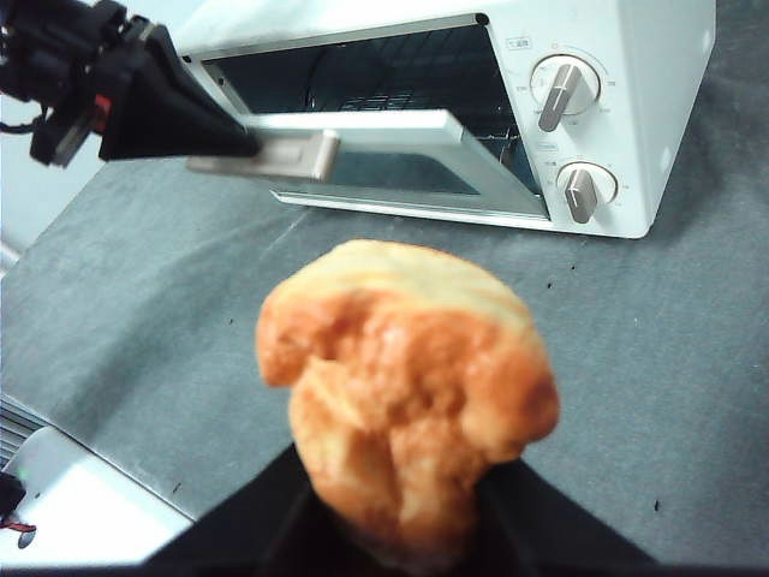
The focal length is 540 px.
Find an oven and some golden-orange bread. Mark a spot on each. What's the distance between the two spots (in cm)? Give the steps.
Oven: pixel (655, 108), depth ≈ 31.2 cm
Golden-orange bread: pixel (403, 374), depth ≈ 7.7 cm
Difference across the image ≈ 18.8 cm
Depth difference = 31.2 − 7.7 = 23.5 cm
Total distance = √(difference across the image² + depth difference²) = √(18.8² + 23.5²) = 30.1 cm
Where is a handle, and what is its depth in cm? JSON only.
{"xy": [294, 158], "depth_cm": 36.5}
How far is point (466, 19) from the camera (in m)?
0.28
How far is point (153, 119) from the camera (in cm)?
33.3
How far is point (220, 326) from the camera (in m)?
0.53
